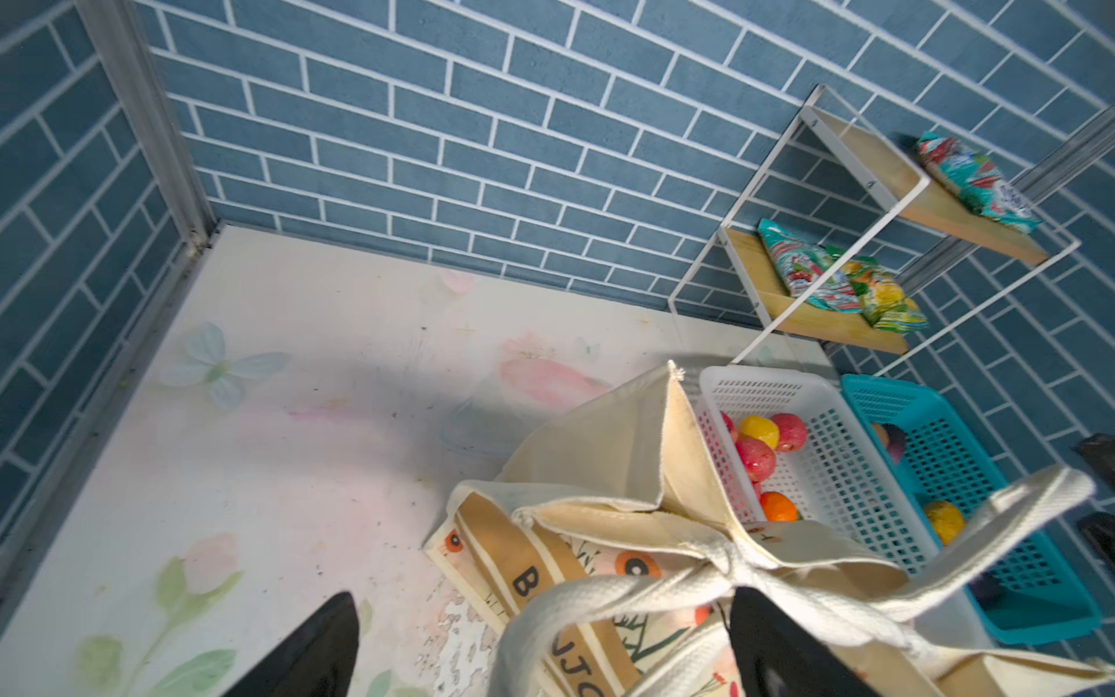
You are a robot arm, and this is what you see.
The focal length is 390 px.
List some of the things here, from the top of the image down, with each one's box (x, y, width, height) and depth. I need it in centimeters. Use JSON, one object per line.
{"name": "snack bag", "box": [917, 131, 124, 103], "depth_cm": 49.1}
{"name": "snack bag", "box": [758, 218, 102, 95], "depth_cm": 60.0}
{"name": "snack bag", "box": [828, 247, 100, 86], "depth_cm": 62.9}
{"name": "white plastic basket", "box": [695, 365, 296, 282], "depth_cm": 57.1}
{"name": "red apple", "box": [771, 413, 37, 39], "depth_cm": 58.3}
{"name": "yellow fruit", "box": [738, 416, 41, 34], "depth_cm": 56.7}
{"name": "red apple", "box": [736, 437, 40, 45], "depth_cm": 53.1}
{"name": "orange fruit", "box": [760, 492, 40, 30], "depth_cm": 49.8}
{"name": "yellow fruit", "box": [923, 500, 42, 45], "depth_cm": 61.5}

